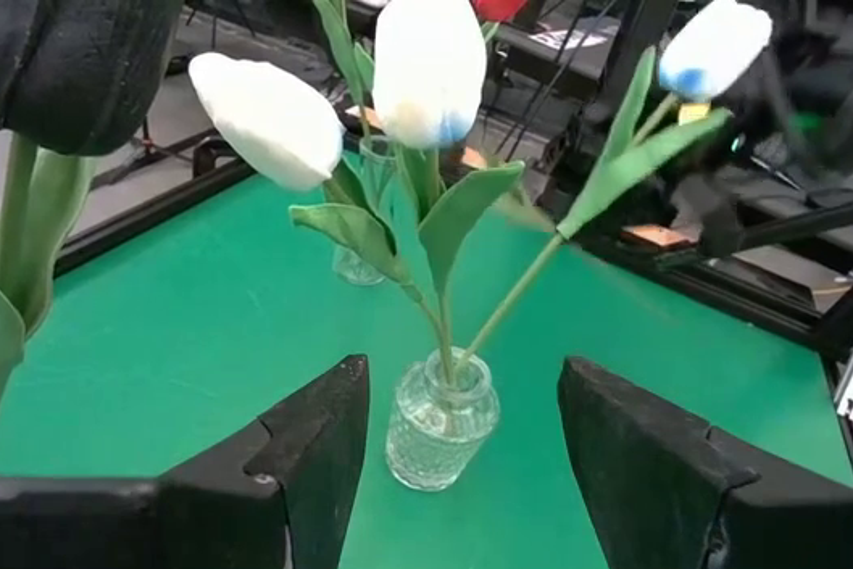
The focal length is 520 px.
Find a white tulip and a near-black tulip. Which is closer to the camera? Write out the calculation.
White tulip: at (431, 53), depth ~ 13.8 cm
Near-black tulip: at (52, 63), depth ~ 8.9 cm
Comparison: 8.9 < 13.8
Closer to the camera: near-black tulip
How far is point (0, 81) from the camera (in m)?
0.089
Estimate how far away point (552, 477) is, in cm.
41.3
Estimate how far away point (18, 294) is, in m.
0.128
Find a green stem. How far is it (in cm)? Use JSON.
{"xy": [8, 218], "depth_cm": 11.7}
